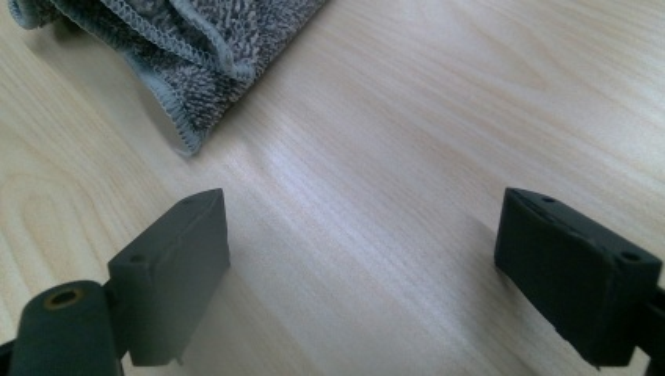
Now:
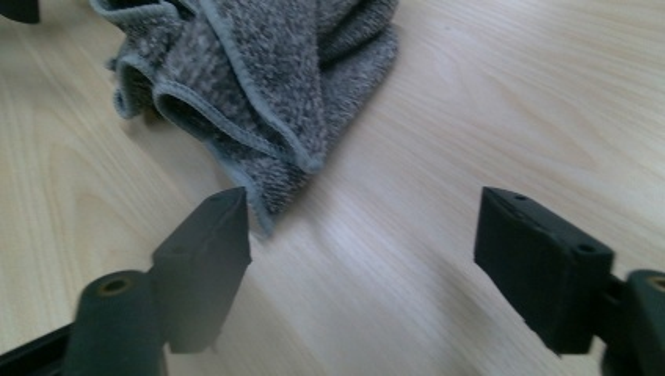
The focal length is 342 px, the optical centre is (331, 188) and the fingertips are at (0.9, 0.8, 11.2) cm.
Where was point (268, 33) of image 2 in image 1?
out of view
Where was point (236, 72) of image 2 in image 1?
out of view
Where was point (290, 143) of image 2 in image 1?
[216, 46]
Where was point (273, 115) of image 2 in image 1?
[195, 13]
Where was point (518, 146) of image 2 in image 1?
[469, 65]
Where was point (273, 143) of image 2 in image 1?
[198, 49]
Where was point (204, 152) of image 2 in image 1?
[124, 67]
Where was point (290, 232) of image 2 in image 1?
[221, 152]
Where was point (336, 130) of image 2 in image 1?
[273, 42]
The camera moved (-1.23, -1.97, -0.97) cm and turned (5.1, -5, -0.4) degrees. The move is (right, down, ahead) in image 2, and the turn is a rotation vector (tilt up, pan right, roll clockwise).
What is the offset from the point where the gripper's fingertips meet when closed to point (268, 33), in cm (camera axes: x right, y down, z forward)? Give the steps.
Match in image 1: out of view, so can't triangulate
Estimated depth ≈ 13.0 cm
Right of the camera = (x − centre x) × depth / focal length = (268 − 331) × 13.0 / 342 = -2.4 cm
Down from the camera = (y − centre y) × depth / focal length = (33 − 188) × 13.0 / 342 = -5.9 cm
Offset = (right, down, depth) − fingertips = (-2.4, -5.9, 13.0) − (0.9, 0.8, 11.2) = (-3.3, -6.7, 1.8) cm
Between the fingers? no
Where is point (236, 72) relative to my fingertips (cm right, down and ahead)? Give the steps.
Match in image 1: out of view, so can't triangulate
Estimated depth ≈ 12.5 cm
Right of the camera = (x − centre x) × depth / focal length = (236 − 331) × 12.5 / 342 = -3.5 cm
Down from the camera = (y − centre y) × depth / focal length = (72 − 188) × 12.5 / 342 = -4.2 cm
Offset = (right, down, depth) − fingertips = (-3.5, -4.2, 12.5) − (0.9, 0.8, 11.2) = (-4.4, -5.0, 1.3) cm
Between the fingers? no
